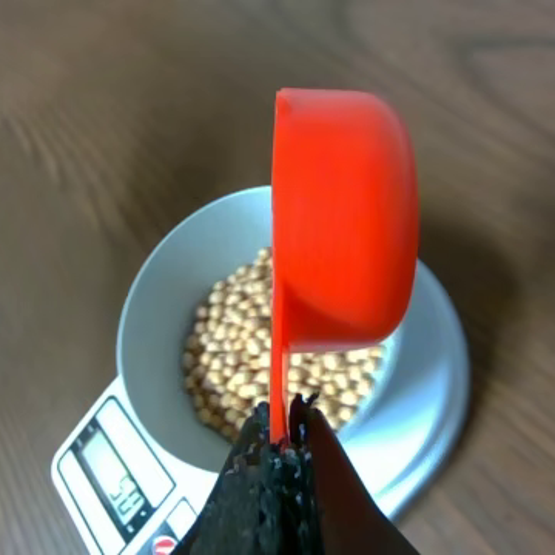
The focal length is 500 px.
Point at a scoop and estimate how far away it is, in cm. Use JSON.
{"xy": [346, 205], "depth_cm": 9.4}
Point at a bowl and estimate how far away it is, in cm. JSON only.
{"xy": [216, 241], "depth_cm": 24.0}
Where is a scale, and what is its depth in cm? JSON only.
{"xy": [133, 492], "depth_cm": 25.7}
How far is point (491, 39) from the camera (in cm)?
31.5
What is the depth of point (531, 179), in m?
0.268
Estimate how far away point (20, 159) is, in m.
0.450
